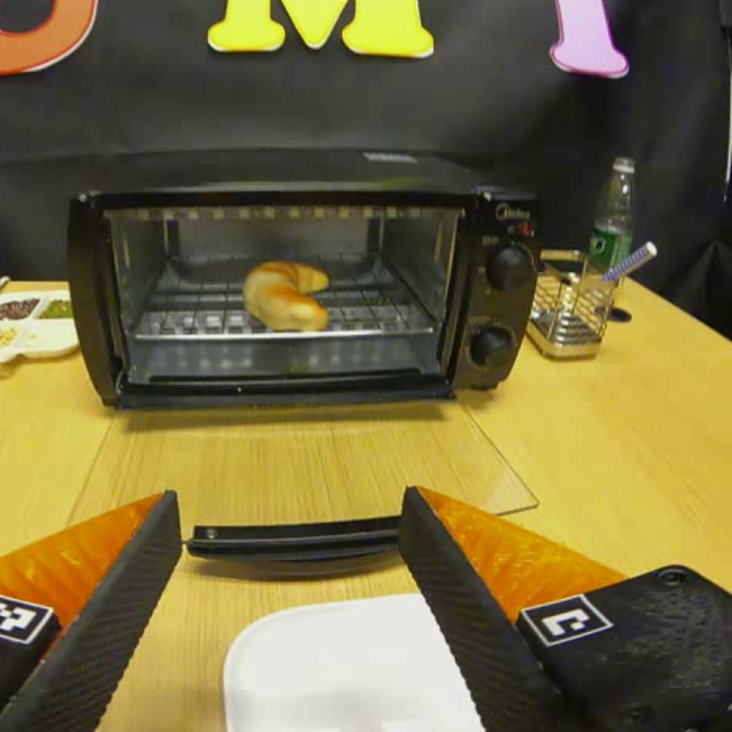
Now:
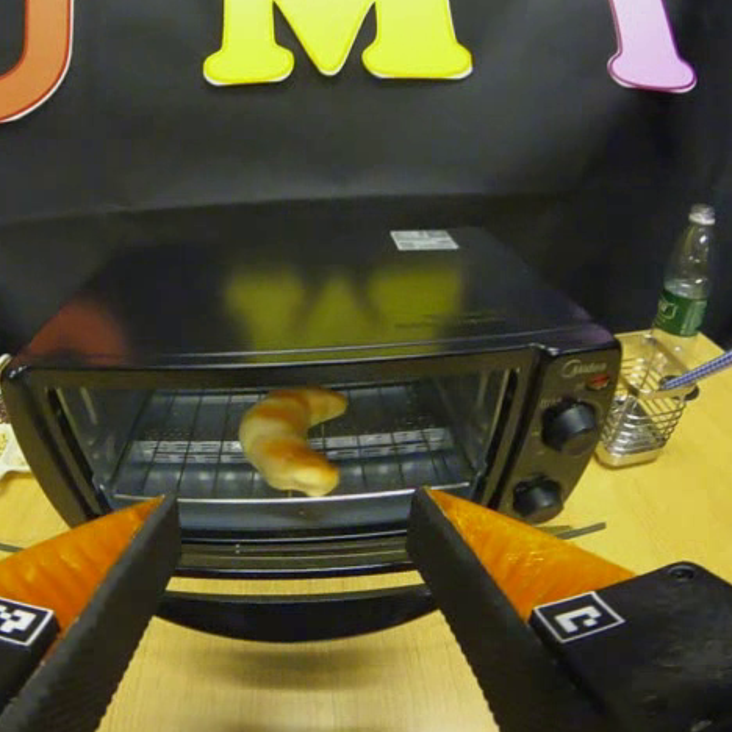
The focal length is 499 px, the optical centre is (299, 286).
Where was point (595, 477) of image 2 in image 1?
[540, 363]
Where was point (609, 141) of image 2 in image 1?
[549, 115]
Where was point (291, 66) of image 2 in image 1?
[282, 39]
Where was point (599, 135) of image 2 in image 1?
[541, 109]
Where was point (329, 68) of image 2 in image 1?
[314, 42]
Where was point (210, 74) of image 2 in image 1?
[213, 41]
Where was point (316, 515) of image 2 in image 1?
[308, 358]
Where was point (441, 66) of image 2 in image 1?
[408, 46]
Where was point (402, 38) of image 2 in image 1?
[377, 21]
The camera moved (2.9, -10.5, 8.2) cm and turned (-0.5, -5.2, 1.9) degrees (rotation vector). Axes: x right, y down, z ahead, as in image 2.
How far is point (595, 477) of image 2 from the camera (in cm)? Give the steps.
Match in image 1: (540, 363)
Lens distortion: too large to triangulate
Depth by eye ≈ 31.8 cm
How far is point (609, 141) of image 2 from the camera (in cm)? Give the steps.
Match in image 1: (549, 115)
Lens distortion: too large to triangulate
Depth by eye ≈ 56.9 cm
